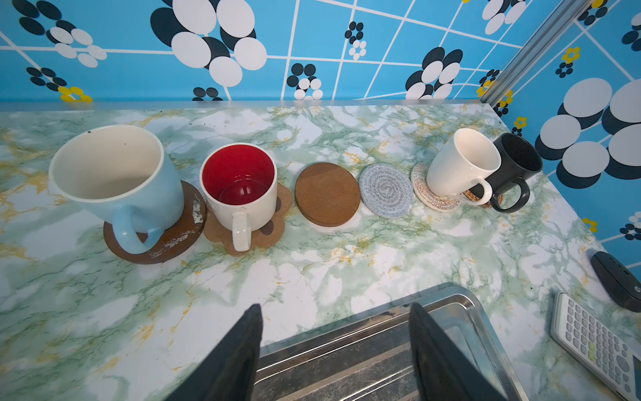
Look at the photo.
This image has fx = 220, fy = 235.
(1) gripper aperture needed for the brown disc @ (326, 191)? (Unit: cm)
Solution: around 10.9 centimetres
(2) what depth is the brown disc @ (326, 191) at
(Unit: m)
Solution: around 0.373 metres
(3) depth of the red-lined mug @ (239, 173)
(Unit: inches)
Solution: around 12.7 inches
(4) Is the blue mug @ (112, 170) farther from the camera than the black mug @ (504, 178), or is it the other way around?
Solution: the black mug
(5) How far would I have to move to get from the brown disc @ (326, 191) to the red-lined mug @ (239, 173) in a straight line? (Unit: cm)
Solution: around 13.6 centimetres
